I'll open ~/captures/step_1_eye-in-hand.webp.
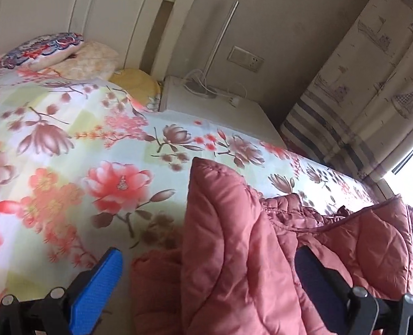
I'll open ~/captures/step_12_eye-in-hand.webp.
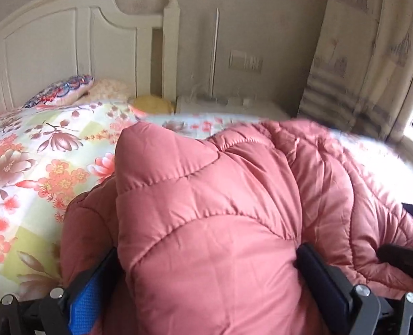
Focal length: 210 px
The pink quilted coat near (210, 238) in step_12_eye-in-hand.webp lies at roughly 76 mm from the camera.
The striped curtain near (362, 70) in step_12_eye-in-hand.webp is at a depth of 600 mm.
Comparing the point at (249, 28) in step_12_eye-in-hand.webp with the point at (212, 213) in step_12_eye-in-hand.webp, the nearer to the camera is the point at (212, 213) in step_12_eye-in-hand.webp.
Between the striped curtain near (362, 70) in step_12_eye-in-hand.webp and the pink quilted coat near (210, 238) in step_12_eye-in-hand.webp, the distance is 926 mm.
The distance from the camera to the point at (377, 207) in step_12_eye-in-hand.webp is 119 mm.
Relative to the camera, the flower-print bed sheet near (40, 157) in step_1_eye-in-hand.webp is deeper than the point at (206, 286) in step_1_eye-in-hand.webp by 65 mm.
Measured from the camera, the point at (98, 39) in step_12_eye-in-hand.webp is 788 mm away.
